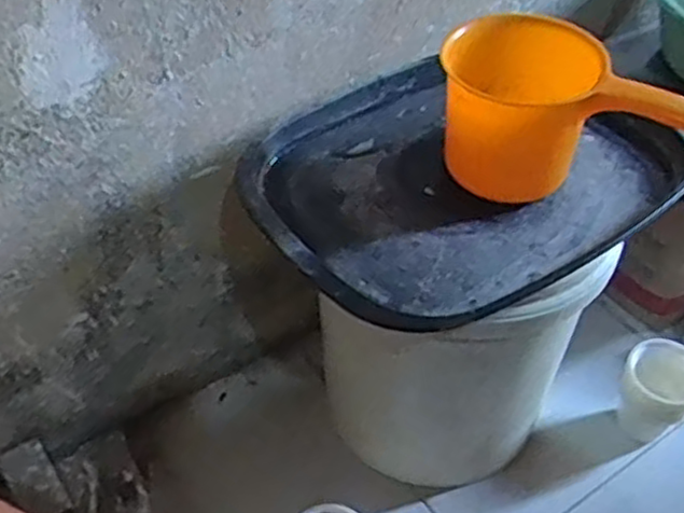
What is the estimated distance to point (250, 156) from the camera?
70.6cm

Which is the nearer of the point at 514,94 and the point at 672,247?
the point at 514,94

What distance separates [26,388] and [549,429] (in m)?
0.614

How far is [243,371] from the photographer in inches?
39.22

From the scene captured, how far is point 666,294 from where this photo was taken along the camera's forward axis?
1088 mm

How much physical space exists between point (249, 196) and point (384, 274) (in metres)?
0.131

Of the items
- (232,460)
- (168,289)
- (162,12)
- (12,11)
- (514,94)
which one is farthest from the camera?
(232,460)

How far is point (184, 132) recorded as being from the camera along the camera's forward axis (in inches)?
29.00

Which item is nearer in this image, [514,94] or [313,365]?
[514,94]

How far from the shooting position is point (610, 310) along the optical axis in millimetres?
1099

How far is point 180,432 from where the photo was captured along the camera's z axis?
3.193ft

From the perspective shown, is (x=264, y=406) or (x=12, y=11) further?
(x=264, y=406)

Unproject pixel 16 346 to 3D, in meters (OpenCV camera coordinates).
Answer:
(-0.312, 0.086, 0.780)

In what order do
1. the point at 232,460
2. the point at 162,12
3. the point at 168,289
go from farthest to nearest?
the point at 232,460 > the point at 168,289 > the point at 162,12

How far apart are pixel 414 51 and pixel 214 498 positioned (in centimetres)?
56.7

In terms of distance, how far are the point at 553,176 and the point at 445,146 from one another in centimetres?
10.0

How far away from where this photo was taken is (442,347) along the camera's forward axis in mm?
728

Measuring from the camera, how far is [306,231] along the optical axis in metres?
0.667

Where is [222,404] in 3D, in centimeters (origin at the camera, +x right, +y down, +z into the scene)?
(-14.7, 18.3, 99.2)

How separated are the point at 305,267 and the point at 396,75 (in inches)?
10.85

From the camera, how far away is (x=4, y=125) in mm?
637

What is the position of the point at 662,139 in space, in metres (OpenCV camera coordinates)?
(0.323, -0.118, 0.789)

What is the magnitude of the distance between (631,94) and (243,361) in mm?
572
